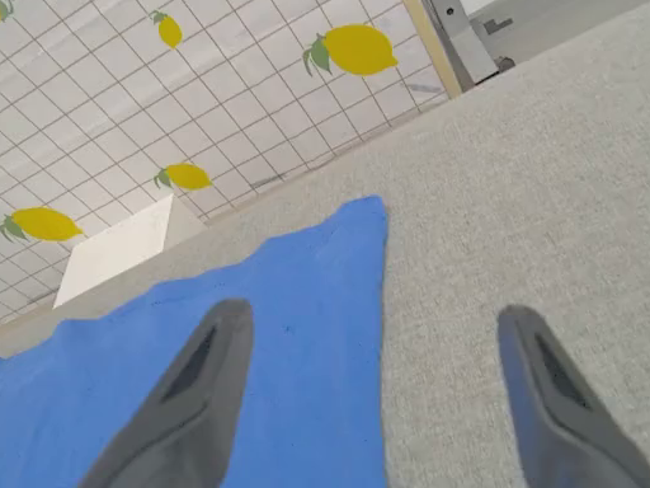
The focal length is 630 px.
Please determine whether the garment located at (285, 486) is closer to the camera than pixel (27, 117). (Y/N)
Y
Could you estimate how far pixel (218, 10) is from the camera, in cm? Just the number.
82.3
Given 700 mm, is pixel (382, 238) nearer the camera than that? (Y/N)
Y
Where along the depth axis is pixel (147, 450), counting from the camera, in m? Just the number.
0.077
